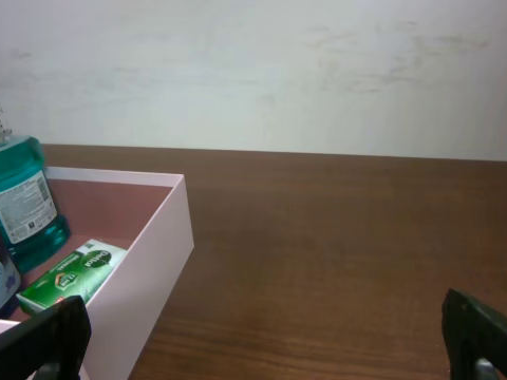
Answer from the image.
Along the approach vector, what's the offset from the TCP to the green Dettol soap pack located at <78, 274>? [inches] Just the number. 7.1
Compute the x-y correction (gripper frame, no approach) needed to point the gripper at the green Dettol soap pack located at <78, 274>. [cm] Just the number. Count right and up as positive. [-16.1, -13.1]
